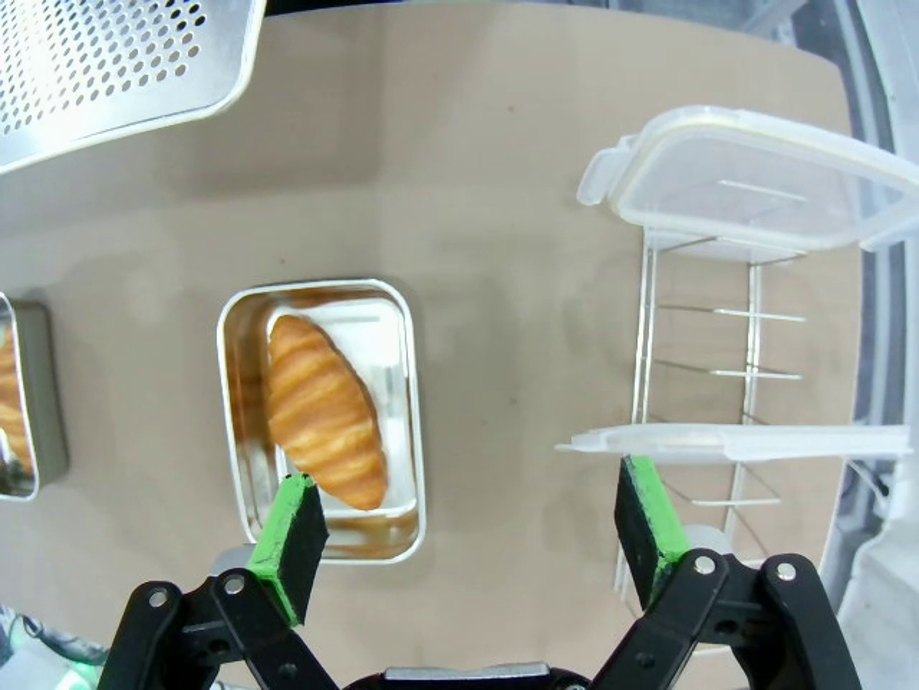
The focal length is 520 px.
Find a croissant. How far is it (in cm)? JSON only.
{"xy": [323, 424], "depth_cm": 32.6}
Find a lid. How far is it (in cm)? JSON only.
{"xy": [738, 176], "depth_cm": 24.4}
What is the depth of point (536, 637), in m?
0.39
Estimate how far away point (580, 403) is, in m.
0.37
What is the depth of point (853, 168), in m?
0.19
